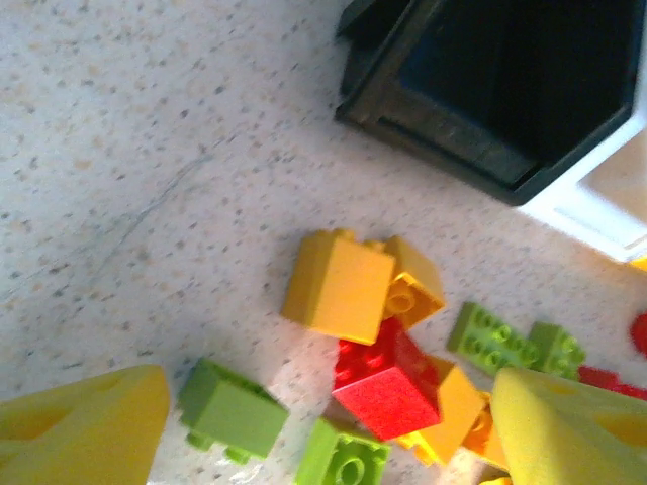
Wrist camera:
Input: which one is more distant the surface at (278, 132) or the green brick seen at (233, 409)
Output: surface at (278, 132)
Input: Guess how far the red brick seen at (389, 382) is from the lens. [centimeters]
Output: 16
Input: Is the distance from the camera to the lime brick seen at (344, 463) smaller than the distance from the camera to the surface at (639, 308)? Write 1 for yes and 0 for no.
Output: 1
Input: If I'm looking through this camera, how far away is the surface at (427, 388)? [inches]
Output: 7
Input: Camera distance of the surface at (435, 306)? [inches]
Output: 7
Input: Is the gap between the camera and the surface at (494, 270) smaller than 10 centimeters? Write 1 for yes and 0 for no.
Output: 0
